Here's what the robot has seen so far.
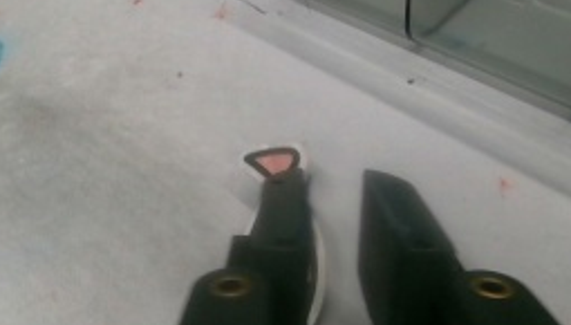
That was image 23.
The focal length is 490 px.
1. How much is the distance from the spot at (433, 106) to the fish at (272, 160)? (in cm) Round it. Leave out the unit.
5
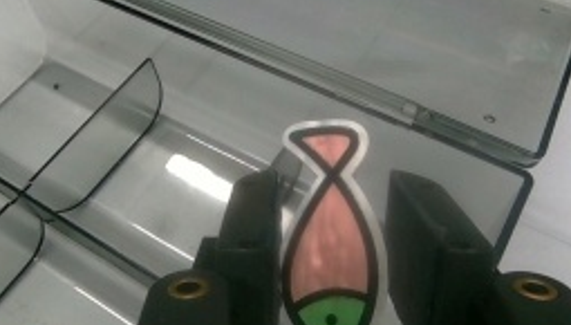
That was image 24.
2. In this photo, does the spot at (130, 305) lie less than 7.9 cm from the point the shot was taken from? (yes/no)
no
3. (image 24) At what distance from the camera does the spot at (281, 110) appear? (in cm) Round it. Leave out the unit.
18
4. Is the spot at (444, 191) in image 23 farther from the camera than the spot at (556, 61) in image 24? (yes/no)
no
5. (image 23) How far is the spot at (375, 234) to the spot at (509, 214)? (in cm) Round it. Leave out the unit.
6
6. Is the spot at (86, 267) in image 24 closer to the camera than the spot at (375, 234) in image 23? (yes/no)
no
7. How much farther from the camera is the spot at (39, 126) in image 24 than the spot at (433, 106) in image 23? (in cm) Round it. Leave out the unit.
3
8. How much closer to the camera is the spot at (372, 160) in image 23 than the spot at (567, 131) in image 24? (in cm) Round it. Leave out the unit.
2
